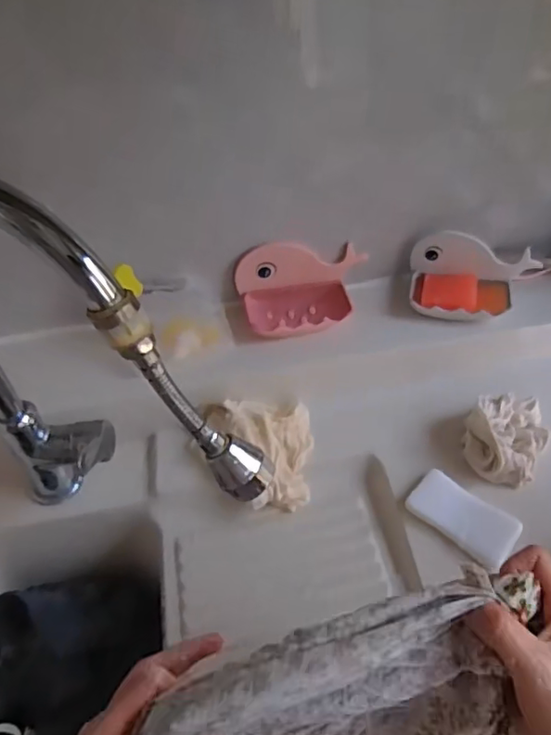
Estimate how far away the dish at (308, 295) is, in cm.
67.8
